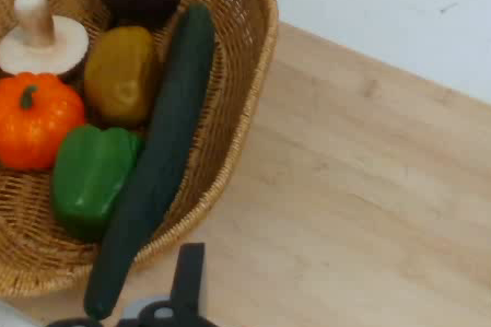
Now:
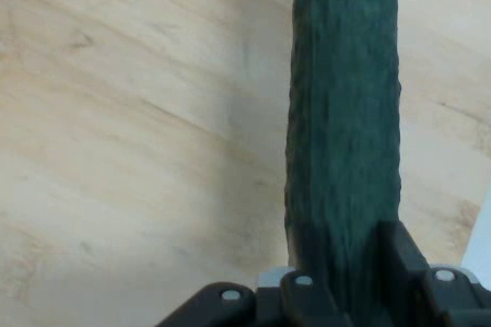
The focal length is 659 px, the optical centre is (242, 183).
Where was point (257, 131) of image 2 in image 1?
[413, 210]
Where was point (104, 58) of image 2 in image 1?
[331, 174]
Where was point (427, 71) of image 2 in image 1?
out of view
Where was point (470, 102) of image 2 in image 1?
out of view
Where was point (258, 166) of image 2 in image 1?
[414, 228]
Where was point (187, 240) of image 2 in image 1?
[377, 263]
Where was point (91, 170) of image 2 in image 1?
[326, 227]
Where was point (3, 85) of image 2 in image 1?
[283, 186]
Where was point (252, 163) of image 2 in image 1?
[411, 226]
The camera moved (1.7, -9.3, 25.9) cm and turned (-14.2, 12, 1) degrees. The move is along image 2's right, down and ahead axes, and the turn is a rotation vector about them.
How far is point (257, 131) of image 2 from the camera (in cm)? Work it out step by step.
Match in image 1: (413, 210)
Lens distortion: small
Without the rotation = (413, 210) rotated by (14.2, -12, -1) degrees = (272, 44)
Disparity in y = 44 - 131 = -87 px
Pixels from centre = 44 - 183 = -139 px
Depth = (focal length × move down - pixels from centre × move ahead) / disparity = (659 × (-9.3) - (-139) × 25.9) / (-87) = (-6128.7 - (-3600.1)) / (-87) = -2528.6 / (-87) = 29.1 cm
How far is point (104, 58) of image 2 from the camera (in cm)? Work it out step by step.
Match in image 1: (331, 174)
Lens distortion: small
Without the rotation = (331, 174) rotated by (14.2, -12, -1) degrees = (191, 6)
Disparity in x = 191 - 104 = 87 px
Pixels from centre = 191 - 242 = -51 px
Depth = (focal length × move right - pixels from centre × move ahead) / disparity = (659 × 1.7 - (-51) × 25.9) / 87 = (1120.3 - (-1320.9)) / 87 = 2441.2 / 87 = 28.1 cm
